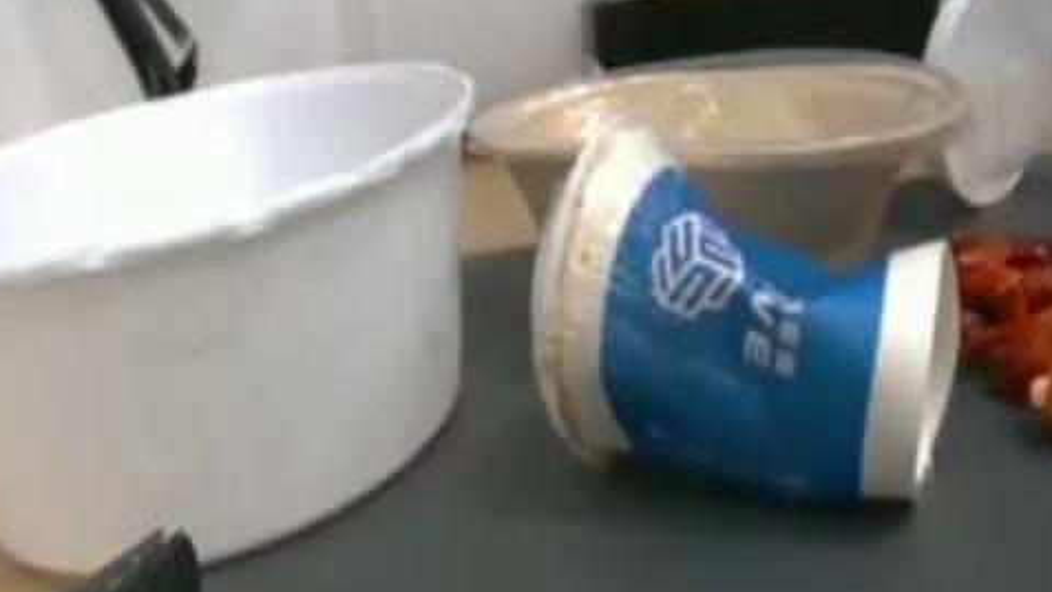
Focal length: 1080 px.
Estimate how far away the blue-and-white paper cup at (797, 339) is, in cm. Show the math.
True size ≈ 13.0 cm
Edges: (535, 271), (952, 380)
Apparent size = √((952 − 535)² + (380 − 271)²) = 431 px
Distance from the camera = focal length × true size / apparent size = 1080 × 13.0 / 431 = 32.6 cm
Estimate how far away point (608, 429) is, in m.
0.346
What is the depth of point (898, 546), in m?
0.308
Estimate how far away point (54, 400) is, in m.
0.332
